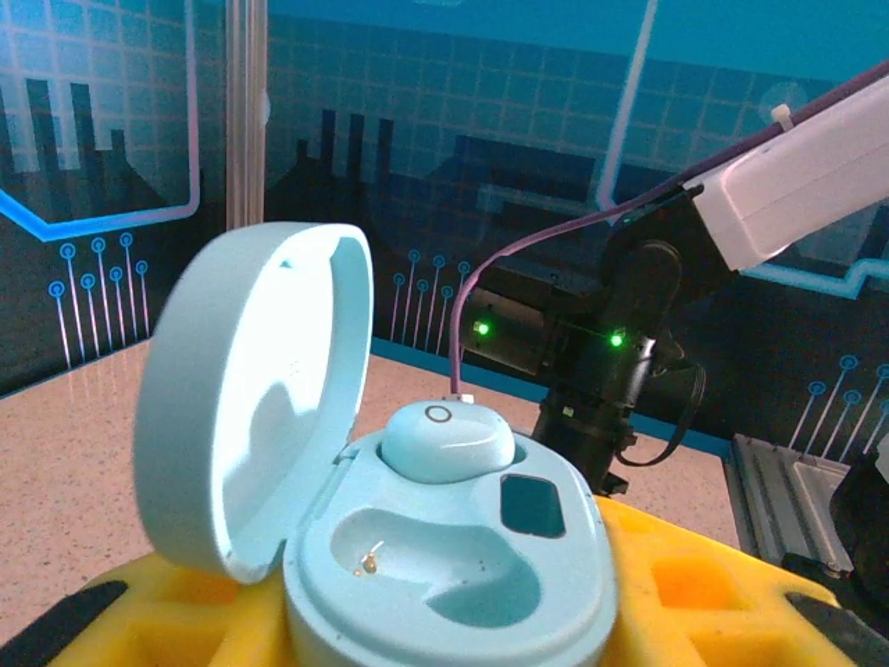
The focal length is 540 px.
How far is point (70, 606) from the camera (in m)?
0.06
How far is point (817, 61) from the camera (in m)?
0.53
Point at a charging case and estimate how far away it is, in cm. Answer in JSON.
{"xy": [489, 569], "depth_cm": 7.2}
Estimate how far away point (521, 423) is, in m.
0.63
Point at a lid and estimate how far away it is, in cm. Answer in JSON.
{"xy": [257, 364], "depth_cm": 8.7}
